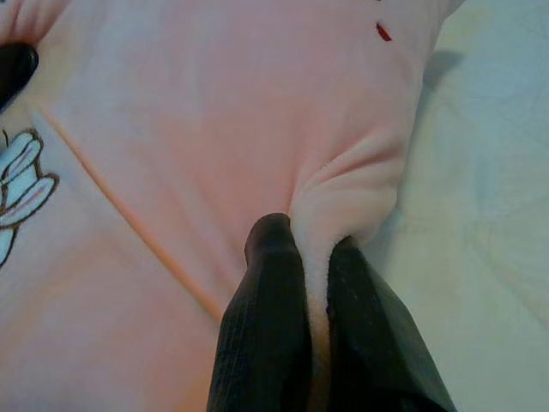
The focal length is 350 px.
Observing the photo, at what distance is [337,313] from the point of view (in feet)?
0.199

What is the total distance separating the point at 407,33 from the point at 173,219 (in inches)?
4.92

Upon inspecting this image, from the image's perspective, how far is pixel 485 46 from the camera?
0.323m

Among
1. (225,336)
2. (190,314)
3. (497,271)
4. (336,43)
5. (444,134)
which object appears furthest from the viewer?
(444,134)

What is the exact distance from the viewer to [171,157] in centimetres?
12.9

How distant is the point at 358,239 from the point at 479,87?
0.276 meters

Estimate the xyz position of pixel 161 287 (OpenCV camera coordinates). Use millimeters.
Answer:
(-35, 26, 108)

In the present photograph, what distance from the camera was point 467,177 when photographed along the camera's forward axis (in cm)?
23.5

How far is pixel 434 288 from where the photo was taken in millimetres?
193

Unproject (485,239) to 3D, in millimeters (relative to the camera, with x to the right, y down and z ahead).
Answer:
(124, 22, 204)

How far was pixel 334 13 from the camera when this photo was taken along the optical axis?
0.142 meters

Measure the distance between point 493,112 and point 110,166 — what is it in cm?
27.4

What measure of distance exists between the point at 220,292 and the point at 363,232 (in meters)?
0.045

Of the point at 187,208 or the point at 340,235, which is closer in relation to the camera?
the point at 340,235

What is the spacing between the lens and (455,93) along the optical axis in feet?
0.957

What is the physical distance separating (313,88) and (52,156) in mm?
110

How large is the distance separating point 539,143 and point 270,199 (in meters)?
0.226

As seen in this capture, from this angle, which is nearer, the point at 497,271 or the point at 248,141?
the point at 248,141

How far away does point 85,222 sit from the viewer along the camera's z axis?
0.124 m

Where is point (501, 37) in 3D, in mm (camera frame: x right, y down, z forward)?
(214, -156, 327)

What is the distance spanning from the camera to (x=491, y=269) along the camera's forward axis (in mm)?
192

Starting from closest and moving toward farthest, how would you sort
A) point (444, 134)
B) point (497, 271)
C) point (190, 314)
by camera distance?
point (190, 314), point (497, 271), point (444, 134)

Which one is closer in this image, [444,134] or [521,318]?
[521,318]
